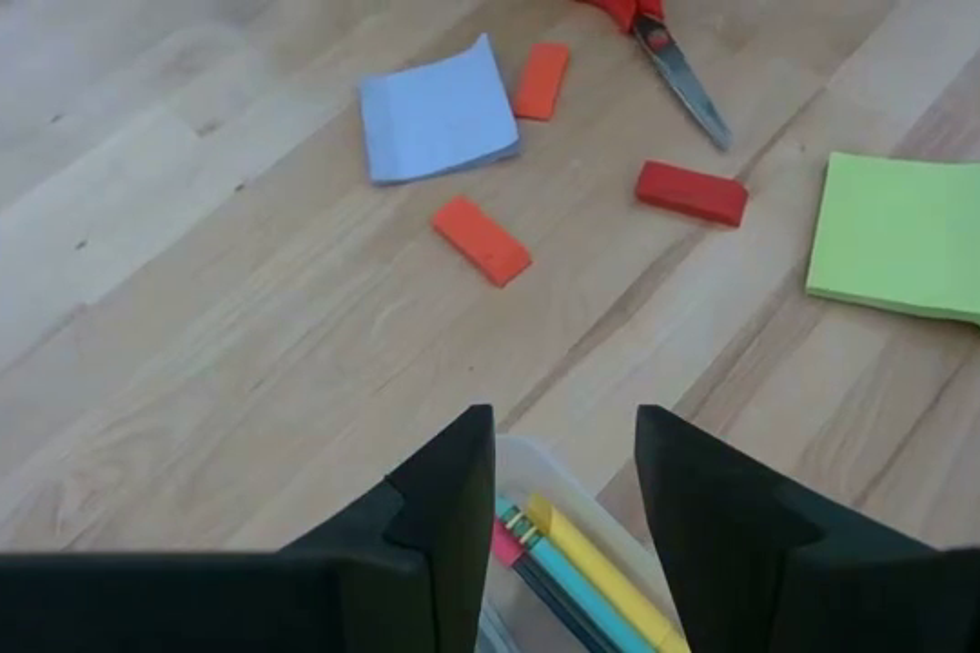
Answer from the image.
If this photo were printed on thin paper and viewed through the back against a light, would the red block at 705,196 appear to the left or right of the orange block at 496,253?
left
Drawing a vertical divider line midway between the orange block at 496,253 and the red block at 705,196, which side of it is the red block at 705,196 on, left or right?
right
